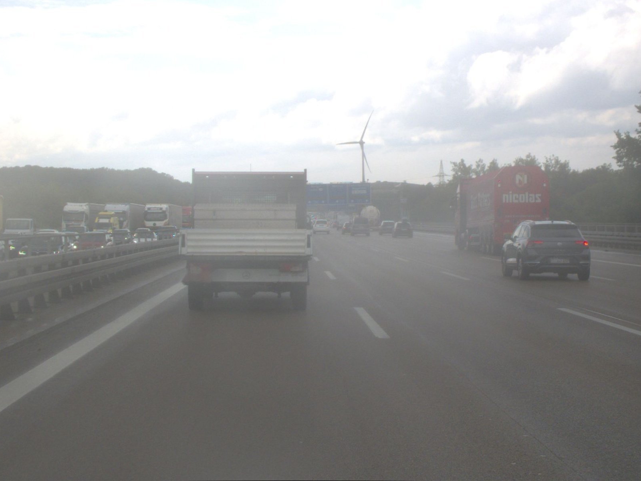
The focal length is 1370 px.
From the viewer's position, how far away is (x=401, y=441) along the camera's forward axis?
9517 mm

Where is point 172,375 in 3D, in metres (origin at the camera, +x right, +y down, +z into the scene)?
(-1.48, 1.34, 13.65)

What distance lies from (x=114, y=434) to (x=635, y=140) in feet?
239

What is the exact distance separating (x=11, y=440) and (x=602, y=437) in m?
4.17

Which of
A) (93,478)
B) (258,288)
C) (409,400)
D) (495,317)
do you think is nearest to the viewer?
(93,478)

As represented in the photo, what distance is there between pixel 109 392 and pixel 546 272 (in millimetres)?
22854

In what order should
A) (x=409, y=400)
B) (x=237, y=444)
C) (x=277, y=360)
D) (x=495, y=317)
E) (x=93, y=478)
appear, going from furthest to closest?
(x=495, y=317)
(x=277, y=360)
(x=409, y=400)
(x=237, y=444)
(x=93, y=478)

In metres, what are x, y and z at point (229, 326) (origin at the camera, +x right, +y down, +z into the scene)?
(-1.29, 1.22, 19.54)

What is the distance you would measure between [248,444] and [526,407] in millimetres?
2955

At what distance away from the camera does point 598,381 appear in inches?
521

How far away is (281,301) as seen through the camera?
20.2 meters

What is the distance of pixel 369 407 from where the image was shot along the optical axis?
11.3m

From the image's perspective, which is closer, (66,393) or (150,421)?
(150,421)

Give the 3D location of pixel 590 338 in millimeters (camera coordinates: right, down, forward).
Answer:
(3516, 1263, 17941)

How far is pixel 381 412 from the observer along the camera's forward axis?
11067 mm

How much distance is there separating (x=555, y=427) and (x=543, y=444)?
86 centimetres

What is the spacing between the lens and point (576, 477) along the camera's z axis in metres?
8.32

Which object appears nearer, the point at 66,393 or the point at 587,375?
the point at 66,393

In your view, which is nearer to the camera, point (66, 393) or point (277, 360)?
point (66, 393)

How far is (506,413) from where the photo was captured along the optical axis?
36.5 ft

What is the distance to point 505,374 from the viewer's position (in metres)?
13.6

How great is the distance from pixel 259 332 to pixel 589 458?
36.0 ft

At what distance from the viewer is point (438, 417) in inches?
422
